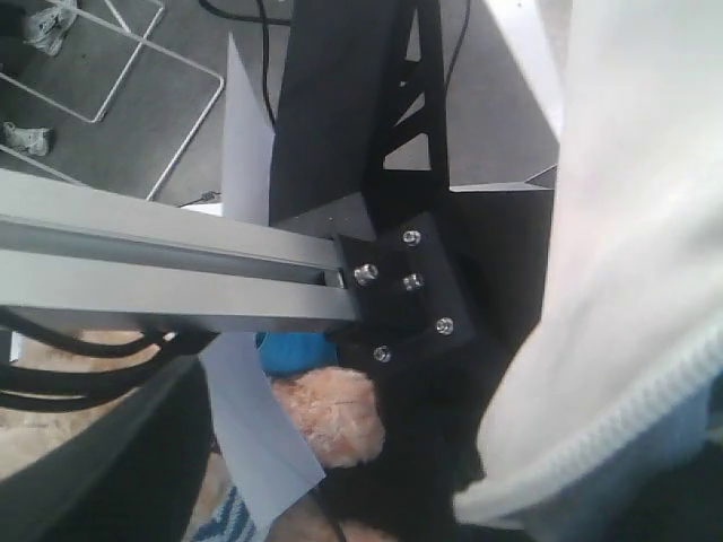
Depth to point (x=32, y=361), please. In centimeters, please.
About 24.6 cm from the camera.

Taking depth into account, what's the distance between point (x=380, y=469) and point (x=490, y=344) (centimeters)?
Close to 14.2 cm.

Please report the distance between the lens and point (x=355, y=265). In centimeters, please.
The camera is 26.1 cm from point (x=355, y=265).

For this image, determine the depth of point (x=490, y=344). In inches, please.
It's 11.5 in away.

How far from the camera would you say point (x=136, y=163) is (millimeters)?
I'd say 2219 mm.

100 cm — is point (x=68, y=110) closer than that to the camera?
no

